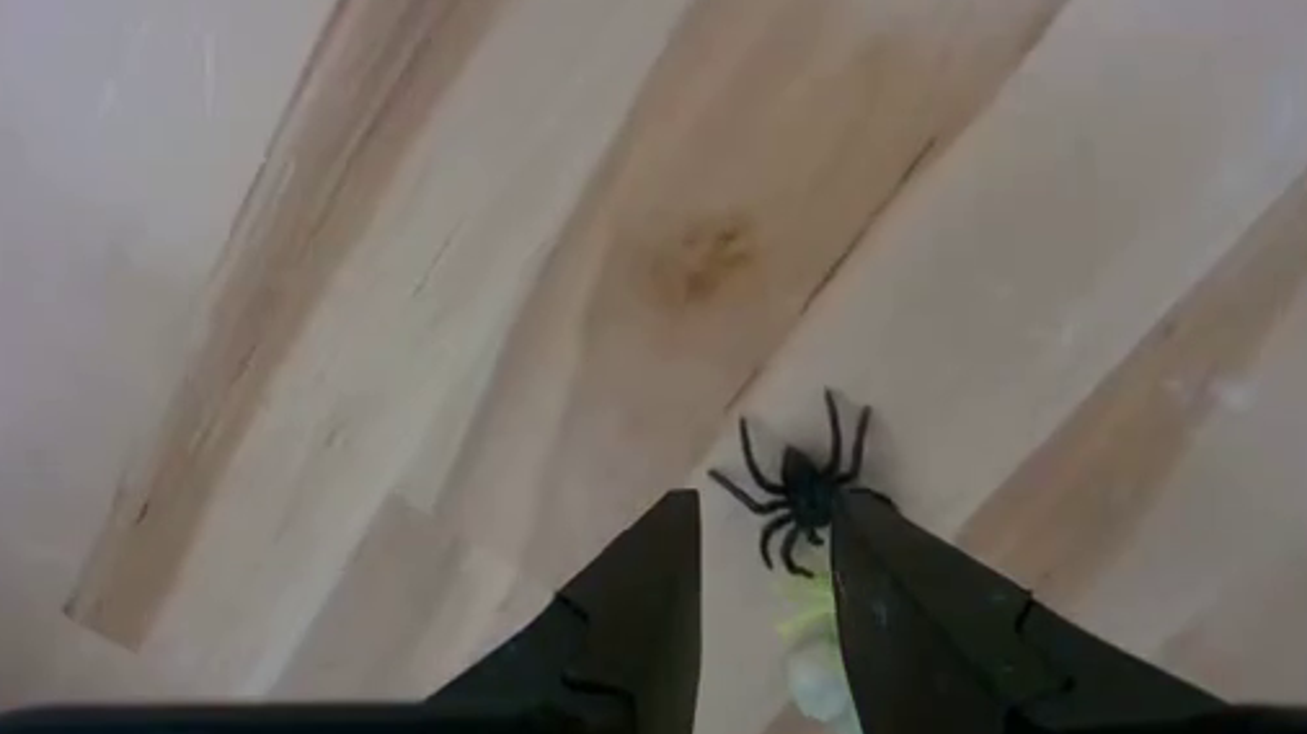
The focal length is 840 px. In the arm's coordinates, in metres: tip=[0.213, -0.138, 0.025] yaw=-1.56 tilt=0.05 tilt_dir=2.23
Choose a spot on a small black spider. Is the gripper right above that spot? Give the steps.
Small black spider: at (807, 489)
Going straight down, the gripper lands at: (760, 418)
Gap right in the picture ≈ 0.009 m
Gap up in the picture ≈ -0.013 m
Picture right, in the arm's axes = (cos(yaw), sin(yaw)) = (cos(-1.56), sin(-1.56)) = (0.011, -1.000)
Picture up, in the arm's axes = (-sin(yaw), cos(yaw)) = (1.000, 0.011)
Move = gap right × picture right + gap up × picture up = 0.009 × (0.011, -1.000) + (-0.013) × (1.000, 0.011) = (-0.013, -0.009) m
Target = tip + move = (0.213, -0.138) + (-0.013, -0.009) = (0.200, -0.147) m
Distance to move = √((-0.013)² + (-0.009)²) = 0.016 m
Lined up (within 0.02 m)? 0.016 < 0.02, so yes
